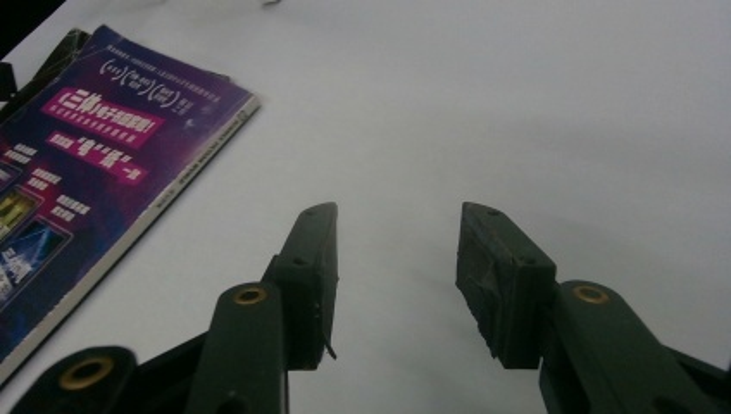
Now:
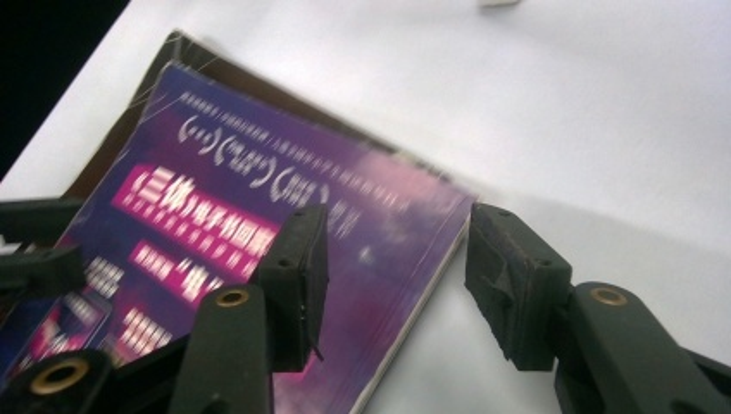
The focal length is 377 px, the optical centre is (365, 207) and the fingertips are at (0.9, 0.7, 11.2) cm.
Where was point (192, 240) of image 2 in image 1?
[92, 126]
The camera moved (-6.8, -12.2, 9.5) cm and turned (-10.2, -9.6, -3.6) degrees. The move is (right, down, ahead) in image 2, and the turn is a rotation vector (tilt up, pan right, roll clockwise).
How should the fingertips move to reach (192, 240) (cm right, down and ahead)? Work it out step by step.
In image 1: (92, 126)
Lens distortion: small
Corrected for the turn = (92, 126) rotated by (10.2, 9.6, 3.6) degrees = (174, 49)
Disparity in y = 49 - 240 = -191 px
Pixels from centre = 49 - 207 = -158 px
Depth = (focal length * move down - pixels from centre * move ahead) / disparity = (377 * (-12.2) - (-158) * 9.5) / (-191) = (-4599.4 - (-1501)) / (-191) = -3098.4 / (-191) = 16.2 cm
Right of the camera = (x - centre x) * depth / focal length = (192 - 365) * 16.2 / 377 = -7.4 cm
Down from the camera = (y - centre y) * depth / focal length = (240 - 207) * 16.2 / 377 = 1.4 cm
Offset = (right, down, depth) - fingertips = (-7.4, 1.4, 16.2) - (0.9, 0.7, 11.2) = (-8.3, 0.7, 5.0) cm
Between the fingers? no
